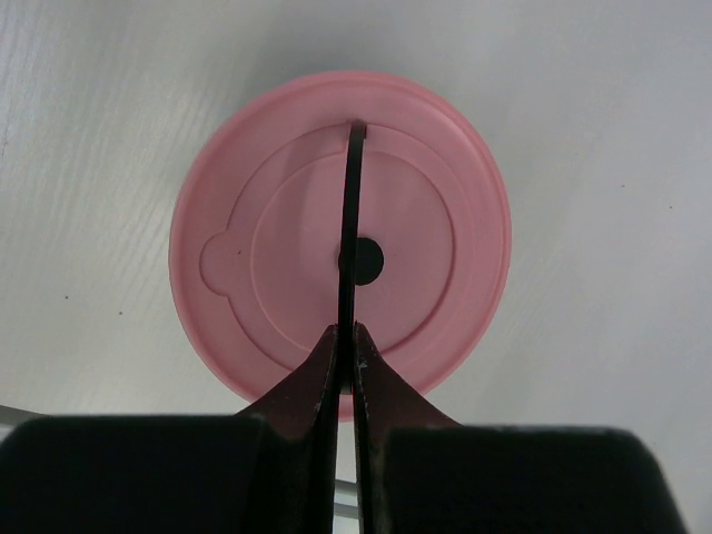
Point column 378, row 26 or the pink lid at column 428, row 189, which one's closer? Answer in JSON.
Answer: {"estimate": "pink lid at column 428, row 189"}
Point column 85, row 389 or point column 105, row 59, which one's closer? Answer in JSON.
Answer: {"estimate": "point column 105, row 59"}
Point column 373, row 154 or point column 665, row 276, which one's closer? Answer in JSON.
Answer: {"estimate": "point column 373, row 154"}
